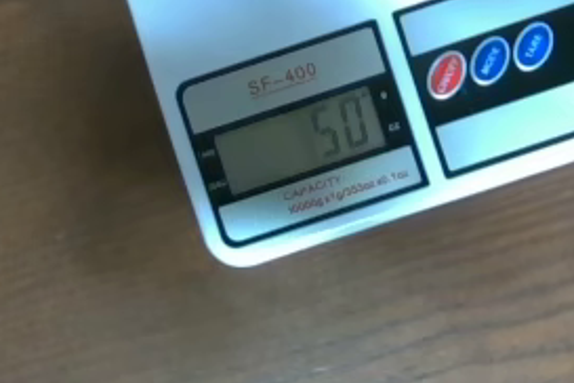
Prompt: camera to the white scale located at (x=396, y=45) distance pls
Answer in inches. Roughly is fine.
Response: Around 9 in.

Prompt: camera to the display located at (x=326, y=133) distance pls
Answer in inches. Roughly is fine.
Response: Around 9 in.

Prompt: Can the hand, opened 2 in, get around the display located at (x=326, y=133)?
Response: Yes.

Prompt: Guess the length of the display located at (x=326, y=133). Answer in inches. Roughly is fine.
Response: Maybe 2 in.

